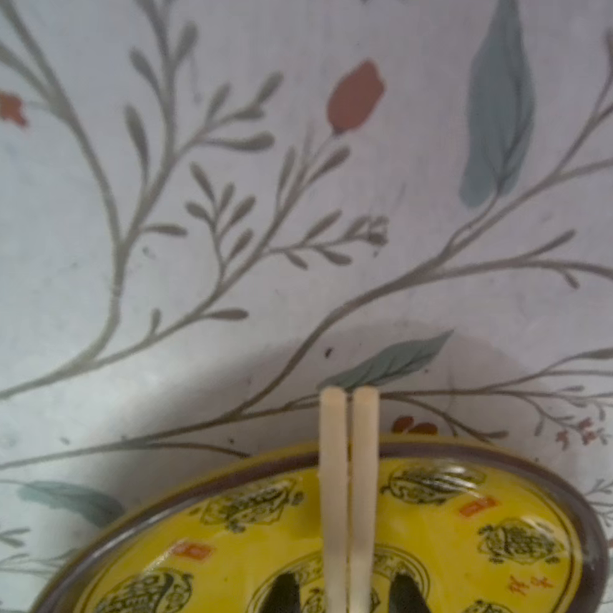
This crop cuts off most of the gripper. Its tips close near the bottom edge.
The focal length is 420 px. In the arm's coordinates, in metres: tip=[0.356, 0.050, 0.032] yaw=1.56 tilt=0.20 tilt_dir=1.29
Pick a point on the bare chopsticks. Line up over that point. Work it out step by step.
Bare chopsticks: at (364, 502)
Spot straight below the gripper: (346, 599)
Error right in the picture ≈ 0.004 m
Error up in the picture ≈ 0.026 m
Picture right, in the arm's axes = (cos(yaw), sin(yaw)) = (cos(1.56), sin(1.56)) = (0.011, 1.000)
Picture up, in the arm's axes = (-sin(yaw), cos(yaw)) = (-1.000, 0.011)
Move = error right · picture right + error up · picture up = 0.004 · (0.011, 1.000) + 0.026 · (-1.000, 0.011) = (-0.026, 0.004) m
Target = tip + move = (0.356, 0.050) + (-0.026, 0.004) = (0.330, 0.054) m
Distance to move = √((-0.026)² + 0.004²) = 0.026 m
Lined up before the move (within 0.02 m)? 0.026 ≥ 0.02, so no
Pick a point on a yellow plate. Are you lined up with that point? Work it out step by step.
Yellow plate: at (515, 514)
Spot straight below the gripper: (346, 599)
Error right in the picture ≈ 0.048 m
Error up in the picture ≈ 0.005 m
Picture right, in the arm's axes = (cos(yaw), sin(yaw)) = (cos(1.56), sin(1.56)) = (0.011, 1.000)
Picture up, in the arm's axes = (-sin(yaw), cos(yaw)) = (-1.000, 0.011)
Move = error right · picture right + error up · picture up = 0.048 · (0.011, 1.000) + 0.005 · (-1.000, 0.011) = (-0.004, 0.048) m
Target = tip + move = (0.356, 0.050) + (-0.004, 0.048) = (0.352, 0.098) m
Distance to move = √((-0.004)² + 0.048²) = 0.048 m
Lined up (within 0.02 m)? 0.048 ≥ 0.02, so no
